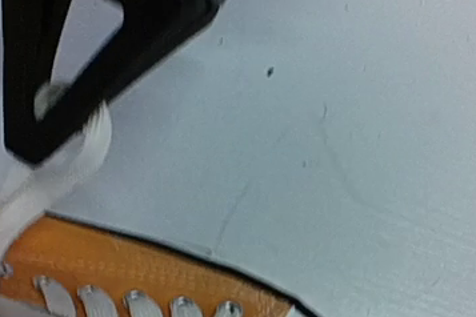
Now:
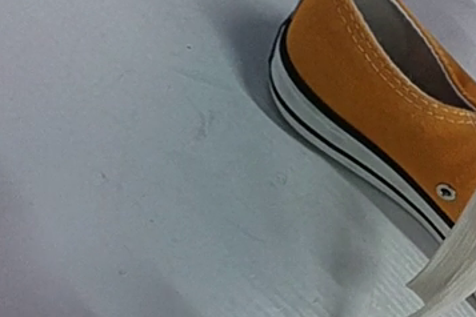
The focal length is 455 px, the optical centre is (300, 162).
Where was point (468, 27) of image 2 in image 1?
hidden
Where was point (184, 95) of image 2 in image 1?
out of view
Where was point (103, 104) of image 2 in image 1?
out of view
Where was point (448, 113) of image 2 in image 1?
out of view
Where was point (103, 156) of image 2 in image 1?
out of view
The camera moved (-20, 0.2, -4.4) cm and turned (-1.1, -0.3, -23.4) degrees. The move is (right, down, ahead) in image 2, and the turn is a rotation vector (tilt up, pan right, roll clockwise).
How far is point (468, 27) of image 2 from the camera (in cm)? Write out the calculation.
In image 1: hidden, so can't triangulate
Estimated depth ≈ 27.6 cm
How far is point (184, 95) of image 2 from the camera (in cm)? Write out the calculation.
In image 1: out of view, so can't triangulate
Estimated depth ≈ 20.2 cm
